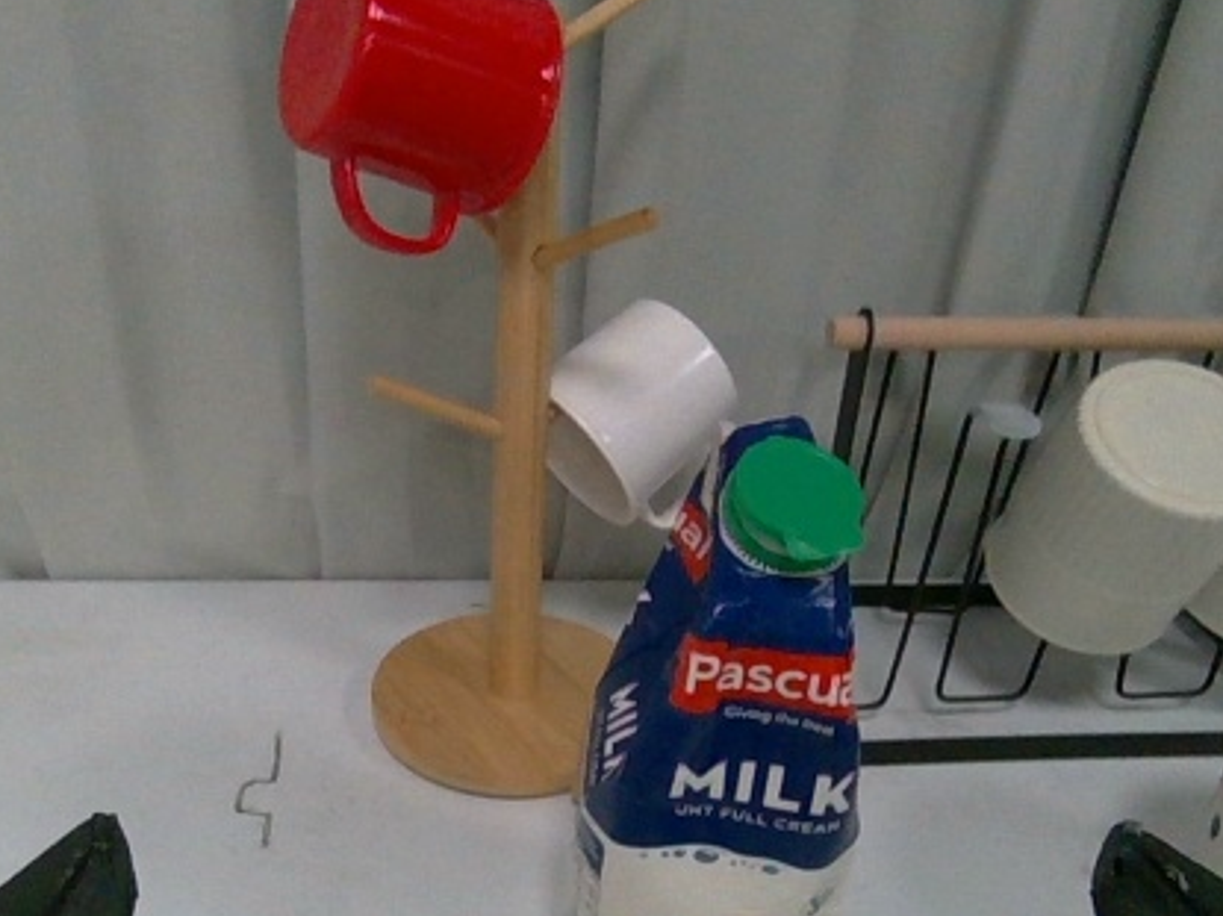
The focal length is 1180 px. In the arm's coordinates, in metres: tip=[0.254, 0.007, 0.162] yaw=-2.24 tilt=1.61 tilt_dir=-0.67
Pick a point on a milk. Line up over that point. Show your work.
Milk: pixel (717, 802)
Spot straight below the gripper: below the picture
Error right in the picture ≈ 0.055 m
Error up in the picture ≈ 0.154 m
Picture right, in the arm's axes = (cos(yaw), sin(yaw)) = (cos(-2.24), sin(-2.24)) = (-0.620, -0.784)
Picture up, in the arm's axes = (-sin(yaw), cos(yaw)) = (0.784, -0.620)
Move = error right × picture right + error up × picture up = 0.055 × (-0.620, -0.784) + 0.154 × (0.784, -0.620) = (0.087, -0.139) m
New position = tip + move = (0.254, 0.007) + (0.087, -0.139) = (0.341, -0.132) m
Length of the move = √(0.087² + (-0.139)²) = 0.164 m
Lined up before moving (within 0.02 m)? 0.164 ≥ 0.02, so no
